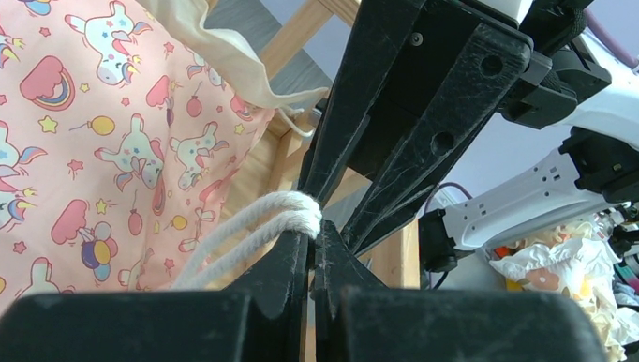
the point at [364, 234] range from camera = 16.4 cm
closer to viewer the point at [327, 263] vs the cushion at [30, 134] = the point at [327, 263]
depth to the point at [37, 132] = 24.9 cm
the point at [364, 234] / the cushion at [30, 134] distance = 21.9 cm
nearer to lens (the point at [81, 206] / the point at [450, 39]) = the point at [450, 39]
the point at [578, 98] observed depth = 27.1 cm
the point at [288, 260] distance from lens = 9.6 cm
